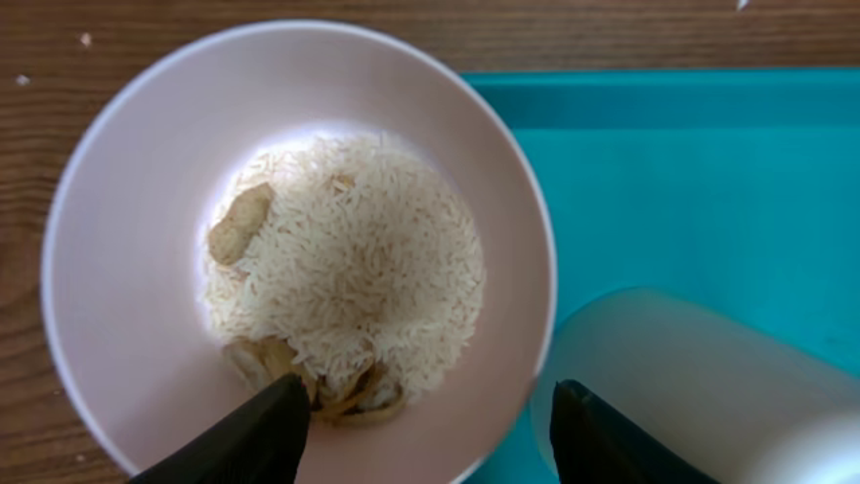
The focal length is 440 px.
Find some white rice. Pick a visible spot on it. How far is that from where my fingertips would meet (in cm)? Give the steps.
Where the fingertips would meet: at (427, 398), depth ≈ 9.5 cm
White rice: at (354, 281), depth ≈ 13.7 cm
Ahead = object depth - fingertip depth = 13.7 - 9.5 = 4.2 cm
Right of the fingertips ≈ -2.3 cm
Down from the fingertips ≈ -2.2 cm
Total distance = √(ahead² + right² + down²) = √(4.2² + (-2.3)² + (-2.2)²) = 5.3 cm
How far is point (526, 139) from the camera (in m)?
0.147
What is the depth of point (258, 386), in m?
0.135
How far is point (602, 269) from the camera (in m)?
0.148
